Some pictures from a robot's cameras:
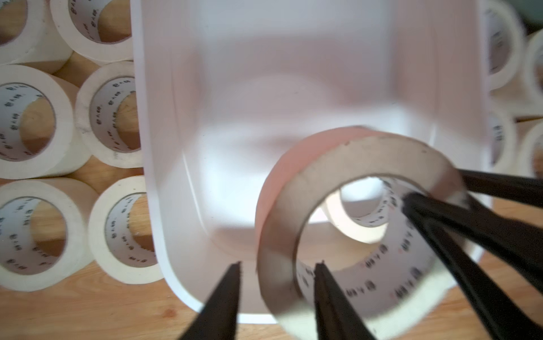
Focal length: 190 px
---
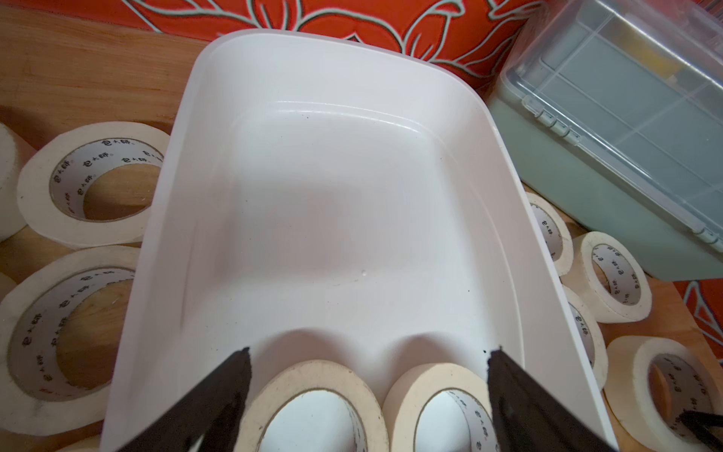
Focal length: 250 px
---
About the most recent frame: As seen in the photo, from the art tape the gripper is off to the left.
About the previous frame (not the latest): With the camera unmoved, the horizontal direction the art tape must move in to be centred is right.
